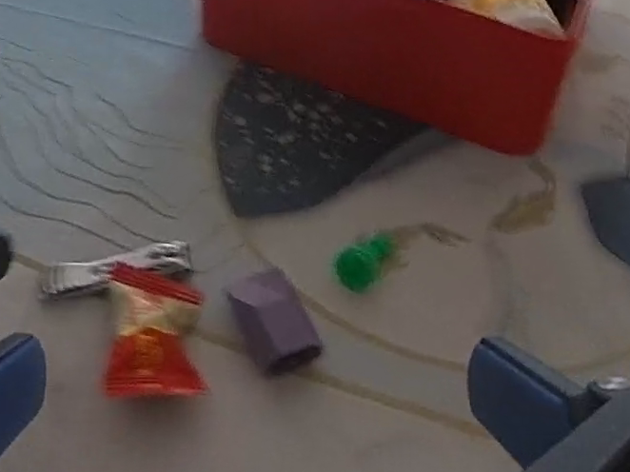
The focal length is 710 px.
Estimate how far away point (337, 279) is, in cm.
25.7
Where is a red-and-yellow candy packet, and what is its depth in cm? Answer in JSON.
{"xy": [149, 334], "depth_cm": 21.5}
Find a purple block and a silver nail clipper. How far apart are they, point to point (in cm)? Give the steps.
Purple block: pixel (272, 322), depth ≈ 22.7 cm
Silver nail clipper: pixel (82, 276), depth ≈ 24.8 cm
Difference in the image plane ≈ 6.9 cm
Depth difference = 24.8 - 22.7 = 2.1 cm
Straight-line distance = sqrt(difference in the image plane^2 + depth difference^2) = sqrt(6.9^2 + 2.1^2) = 7.2 cm
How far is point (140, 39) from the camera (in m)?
0.36
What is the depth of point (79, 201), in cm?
28.1
